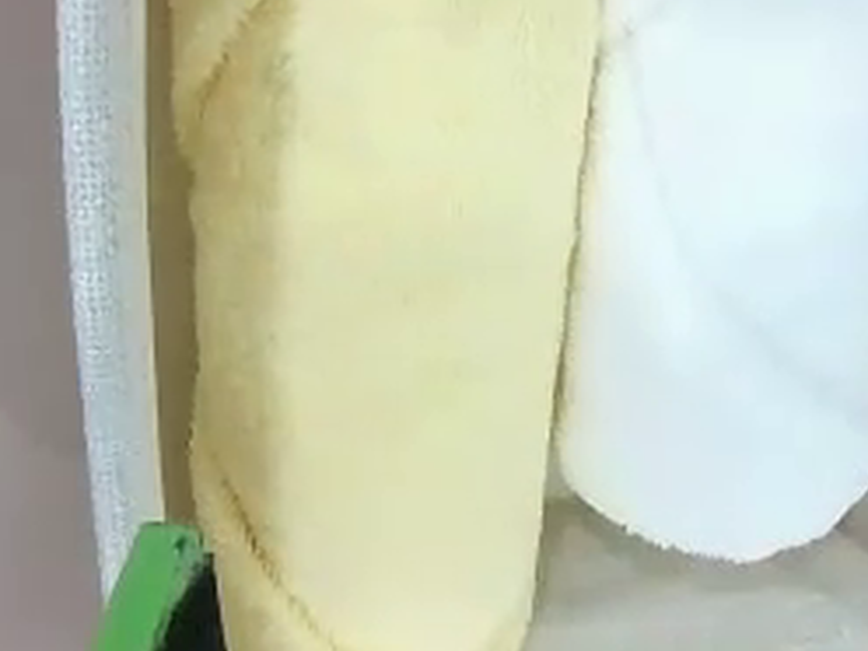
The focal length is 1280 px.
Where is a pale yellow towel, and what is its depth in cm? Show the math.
Location: (365, 299)
Endpoints: (185, 174), (581, 169)
Size in the image = sqrt((581 - 185)^2 + (174 - 169)^2) = 396 px
Physical size ≈ 7.2 cm
Depth = focal length * physical size / size in the image = 1280 * 7.2 / 396 = 23.3 cm
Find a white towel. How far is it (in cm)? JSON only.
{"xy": [785, 19], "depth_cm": 21.3}
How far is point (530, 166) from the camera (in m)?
0.22
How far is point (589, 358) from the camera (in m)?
0.25
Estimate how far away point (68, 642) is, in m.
0.33
